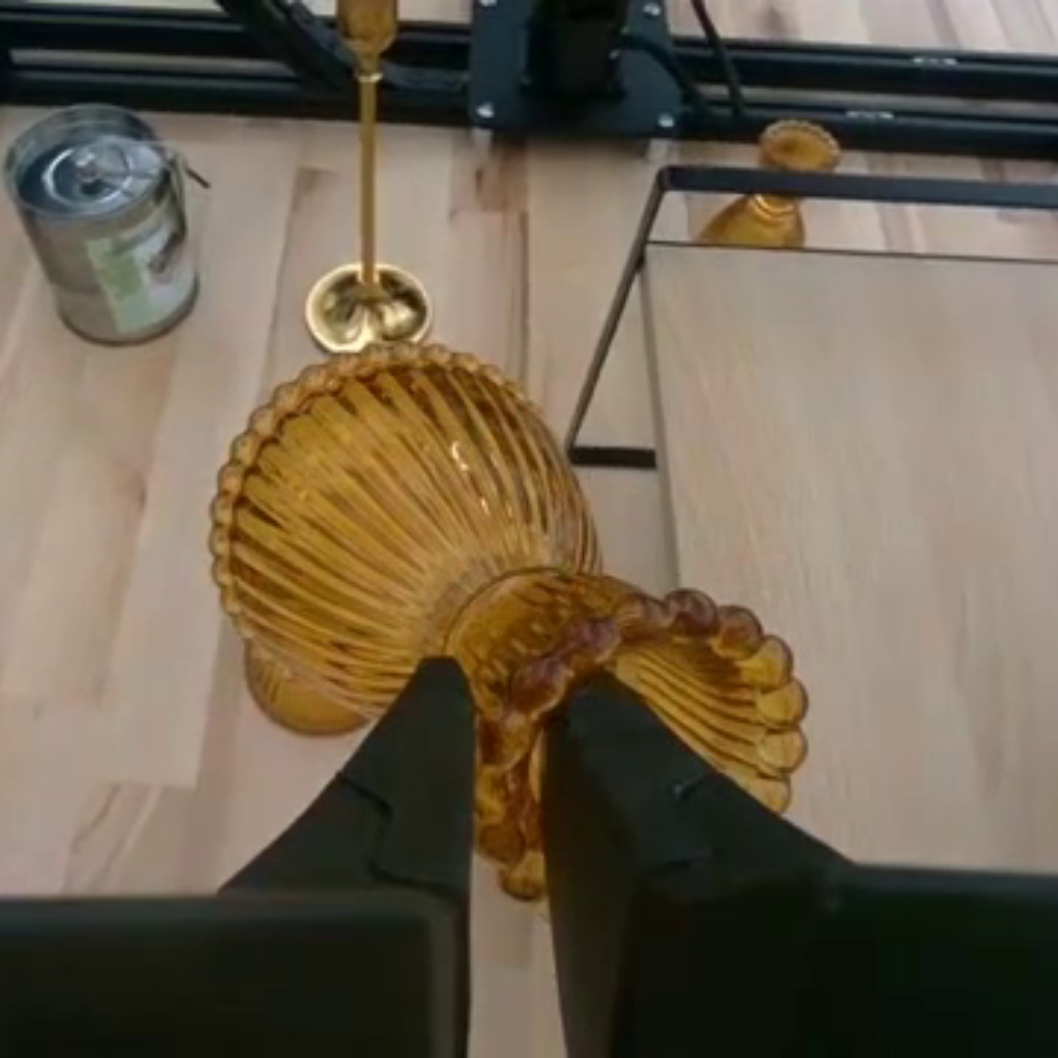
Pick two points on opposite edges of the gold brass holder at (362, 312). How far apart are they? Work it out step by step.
True span ≈ 6.4 cm
Edges: (308, 316), (424, 294)
Span in the image = √((424 − 308)² + (316 − 294)²) = 118 px
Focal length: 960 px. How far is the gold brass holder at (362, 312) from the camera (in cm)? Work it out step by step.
Depth = focal length × true span / span in the image = 960 × 6.4 / 118 = 52.1 cm
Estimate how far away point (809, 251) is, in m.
0.34
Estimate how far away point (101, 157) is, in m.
0.44
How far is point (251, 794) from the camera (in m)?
0.40
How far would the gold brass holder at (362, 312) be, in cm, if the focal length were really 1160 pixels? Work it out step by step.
Depth = focal length × true span / span in the image = 1160 × 6.4 / 118 = 62.9 cm
